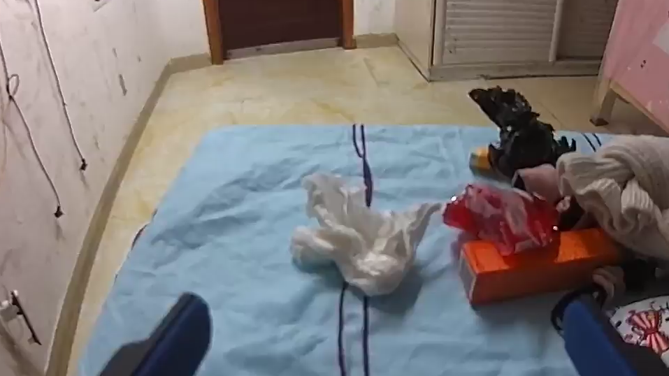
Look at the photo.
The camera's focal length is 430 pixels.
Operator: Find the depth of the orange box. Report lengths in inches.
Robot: around 8.2in
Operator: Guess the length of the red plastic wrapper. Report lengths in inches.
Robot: around 2.4in
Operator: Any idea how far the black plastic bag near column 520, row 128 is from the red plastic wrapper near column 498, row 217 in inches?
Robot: around 3.1in
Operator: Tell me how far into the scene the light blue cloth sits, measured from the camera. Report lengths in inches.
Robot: around 7.1in
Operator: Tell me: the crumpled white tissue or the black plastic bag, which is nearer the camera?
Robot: the crumpled white tissue
